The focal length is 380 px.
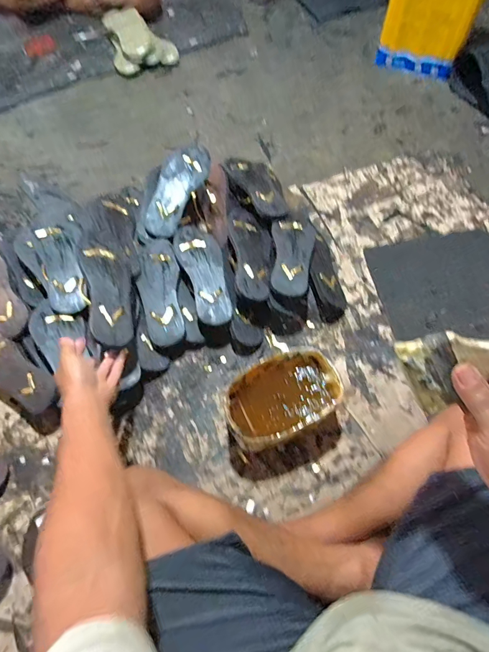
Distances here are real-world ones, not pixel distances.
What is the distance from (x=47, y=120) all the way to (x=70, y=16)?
1.665 feet

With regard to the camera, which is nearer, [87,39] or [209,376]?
[209,376]

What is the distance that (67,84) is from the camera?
1.194m

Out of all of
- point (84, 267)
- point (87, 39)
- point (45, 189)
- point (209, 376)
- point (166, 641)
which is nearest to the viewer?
point (166, 641)

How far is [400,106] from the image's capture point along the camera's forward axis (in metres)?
1.096

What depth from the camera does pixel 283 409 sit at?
647mm

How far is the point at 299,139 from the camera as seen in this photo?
1036 mm

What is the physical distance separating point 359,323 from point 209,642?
57.7cm

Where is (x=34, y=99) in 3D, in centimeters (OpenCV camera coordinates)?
(-65.1, -70.3, 116.9)

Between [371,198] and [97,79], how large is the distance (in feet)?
3.118

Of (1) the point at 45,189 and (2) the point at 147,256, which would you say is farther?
(1) the point at 45,189

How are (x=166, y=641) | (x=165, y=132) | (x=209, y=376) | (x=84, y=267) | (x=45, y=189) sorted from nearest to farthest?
1. (x=166, y=641)
2. (x=84, y=267)
3. (x=209, y=376)
4. (x=45, y=189)
5. (x=165, y=132)

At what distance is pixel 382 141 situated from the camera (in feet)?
3.380

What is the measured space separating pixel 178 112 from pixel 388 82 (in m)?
0.654

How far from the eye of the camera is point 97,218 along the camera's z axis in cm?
78.4

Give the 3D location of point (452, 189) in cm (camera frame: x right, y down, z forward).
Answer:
(50.4, -33.1, 91.3)

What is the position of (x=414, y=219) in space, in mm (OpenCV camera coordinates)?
(396, -247, 877)

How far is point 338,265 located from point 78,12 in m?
1.323

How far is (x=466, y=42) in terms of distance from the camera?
105.8 centimetres

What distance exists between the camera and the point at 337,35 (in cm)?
131.3

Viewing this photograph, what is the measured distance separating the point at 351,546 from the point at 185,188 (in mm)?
747

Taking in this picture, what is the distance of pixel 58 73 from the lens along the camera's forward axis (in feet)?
3.995

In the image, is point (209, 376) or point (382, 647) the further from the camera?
point (209, 376)
